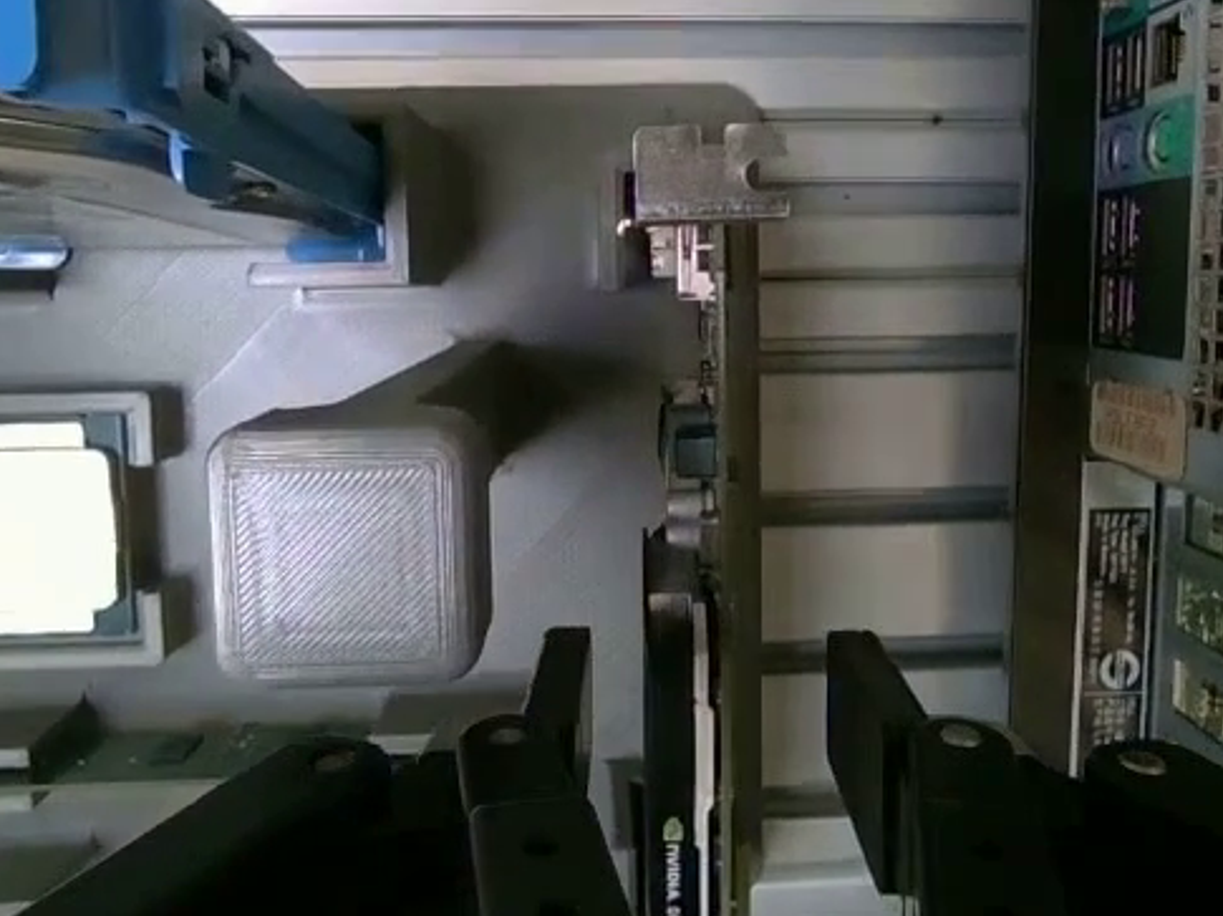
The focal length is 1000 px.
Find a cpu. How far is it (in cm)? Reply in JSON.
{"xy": [18, 531], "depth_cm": 22.5}
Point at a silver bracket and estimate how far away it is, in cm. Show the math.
Pixel: (704, 177)
Edges: (634, 174), (757, 174)
Span in the image = 757 - 634 = 123 px
Physical span ≈ 1.5 cm
Depth = focal length * physical span / span in the image = 1000 * 1.5 / 123 = 12.2 cm
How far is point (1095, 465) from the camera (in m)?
0.238
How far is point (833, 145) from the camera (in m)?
0.249
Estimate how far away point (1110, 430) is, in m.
0.225
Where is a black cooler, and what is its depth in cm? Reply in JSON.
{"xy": [672, 798], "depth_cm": 17.8}
